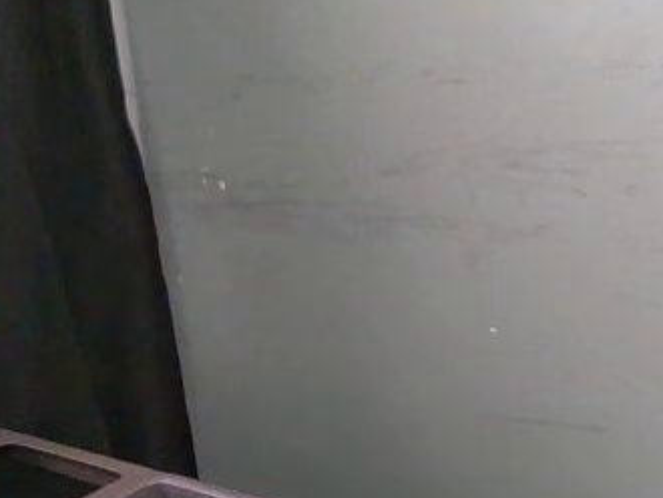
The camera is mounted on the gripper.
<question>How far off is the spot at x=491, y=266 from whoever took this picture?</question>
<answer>0.726 meters.</answer>
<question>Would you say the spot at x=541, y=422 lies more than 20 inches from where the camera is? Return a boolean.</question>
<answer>True</answer>
